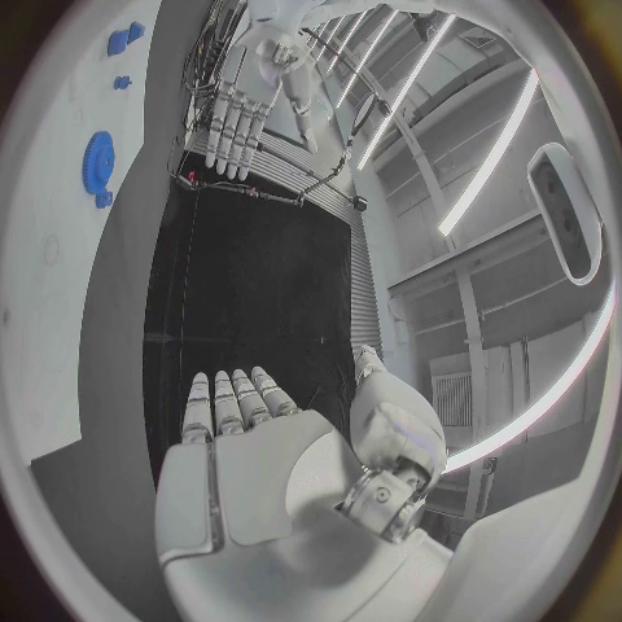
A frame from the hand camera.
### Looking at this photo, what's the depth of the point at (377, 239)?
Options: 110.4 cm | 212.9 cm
212.9 cm

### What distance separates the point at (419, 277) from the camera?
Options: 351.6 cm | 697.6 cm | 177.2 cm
177.2 cm

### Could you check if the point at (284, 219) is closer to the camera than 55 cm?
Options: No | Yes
No

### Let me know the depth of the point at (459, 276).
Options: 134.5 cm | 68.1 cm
134.5 cm

